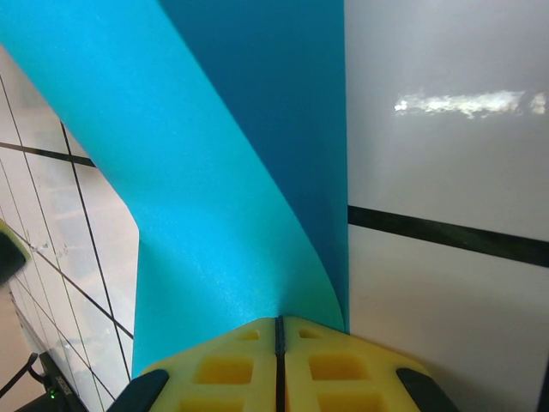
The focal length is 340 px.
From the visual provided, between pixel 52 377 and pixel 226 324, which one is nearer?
pixel 226 324

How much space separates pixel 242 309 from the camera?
0.100 meters

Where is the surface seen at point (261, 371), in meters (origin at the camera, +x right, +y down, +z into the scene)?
(-0.002, 0.030, 0.063)

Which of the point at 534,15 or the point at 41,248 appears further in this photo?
the point at 41,248

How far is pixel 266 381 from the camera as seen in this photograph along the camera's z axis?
2.34 inches

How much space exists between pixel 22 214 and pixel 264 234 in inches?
12.86

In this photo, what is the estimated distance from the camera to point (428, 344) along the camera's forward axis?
0.213 ft

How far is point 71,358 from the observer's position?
36.1 cm

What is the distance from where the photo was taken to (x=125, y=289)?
0.176 meters

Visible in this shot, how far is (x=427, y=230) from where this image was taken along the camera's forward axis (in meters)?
0.059

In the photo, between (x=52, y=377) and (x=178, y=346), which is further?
(x=52, y=377)

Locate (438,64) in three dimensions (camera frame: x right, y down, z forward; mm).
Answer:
(25, -22, 50)

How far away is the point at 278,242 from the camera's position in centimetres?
7.9

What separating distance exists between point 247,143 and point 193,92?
18 mm

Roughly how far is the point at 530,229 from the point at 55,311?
16.15 inches

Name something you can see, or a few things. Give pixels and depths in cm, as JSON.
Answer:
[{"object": "sheet", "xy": [214, 172], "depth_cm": 8.5}]

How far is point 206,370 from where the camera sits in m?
0.068
